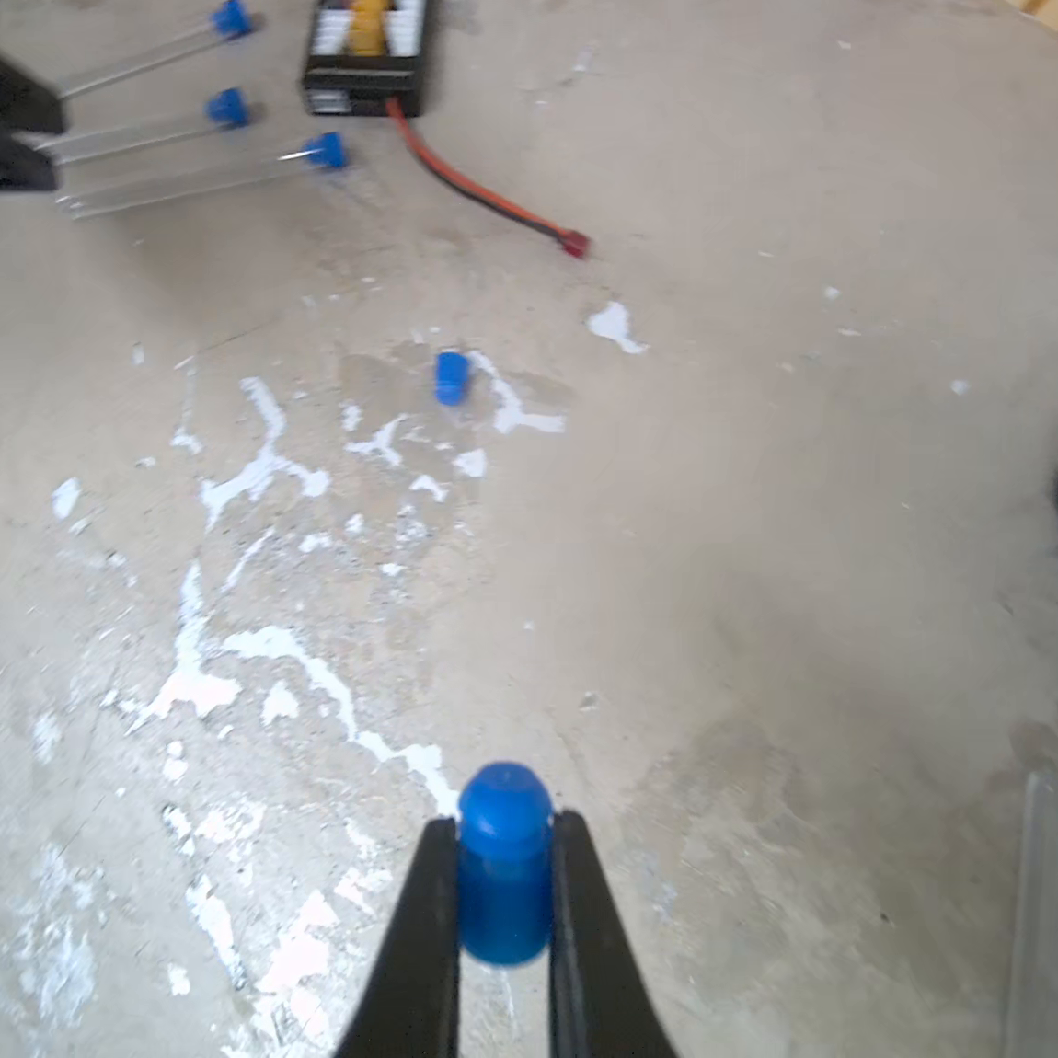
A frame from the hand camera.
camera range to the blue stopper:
8 cm
